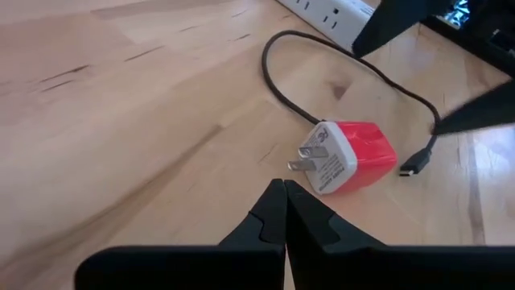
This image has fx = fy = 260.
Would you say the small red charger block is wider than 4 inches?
no
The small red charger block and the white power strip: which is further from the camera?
the white power strip
